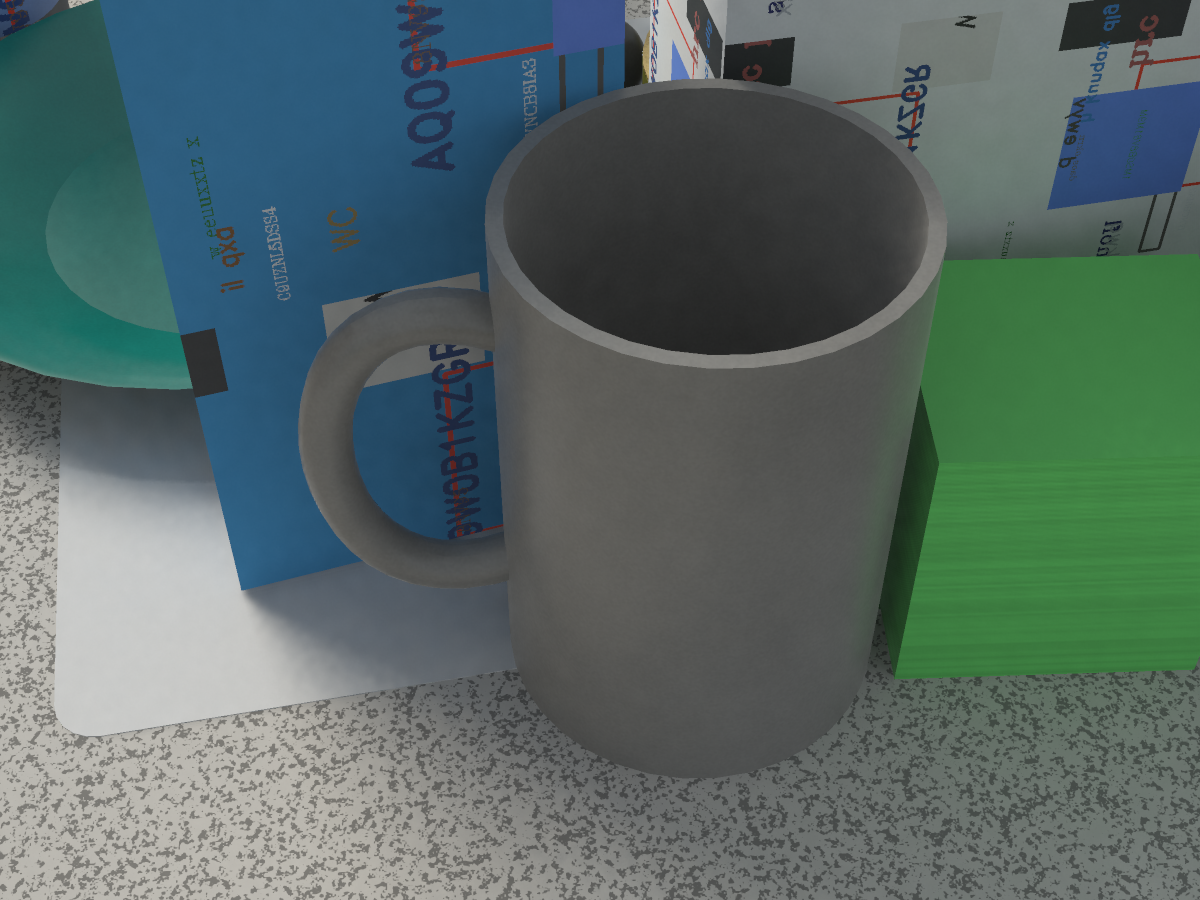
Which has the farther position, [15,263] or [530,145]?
[15,263]

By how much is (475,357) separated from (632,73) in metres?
0.166

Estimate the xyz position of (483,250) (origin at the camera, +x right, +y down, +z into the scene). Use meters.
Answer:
(-0.022, -0.038, 0.326)

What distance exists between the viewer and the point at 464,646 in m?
0.362

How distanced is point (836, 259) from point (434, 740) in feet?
0.410

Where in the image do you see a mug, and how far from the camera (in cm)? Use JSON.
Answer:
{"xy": [661, 467], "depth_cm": 27.5}

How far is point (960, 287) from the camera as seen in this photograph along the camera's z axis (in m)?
0.342

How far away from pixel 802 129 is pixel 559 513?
0.272ft

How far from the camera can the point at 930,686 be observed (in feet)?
1.164

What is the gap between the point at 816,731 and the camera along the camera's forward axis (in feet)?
1.123

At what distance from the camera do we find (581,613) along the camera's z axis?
0.313 m

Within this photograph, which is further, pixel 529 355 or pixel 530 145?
pixel 530 145

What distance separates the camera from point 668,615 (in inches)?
11.91

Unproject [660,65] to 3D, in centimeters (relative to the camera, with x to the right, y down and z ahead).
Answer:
(1.3, -8.2, 36.4)

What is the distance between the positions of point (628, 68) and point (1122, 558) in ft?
0.716

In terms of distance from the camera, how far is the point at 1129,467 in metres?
0.311

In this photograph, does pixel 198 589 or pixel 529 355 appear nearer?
pixel 529 355

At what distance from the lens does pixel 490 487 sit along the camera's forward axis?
374 millimetres
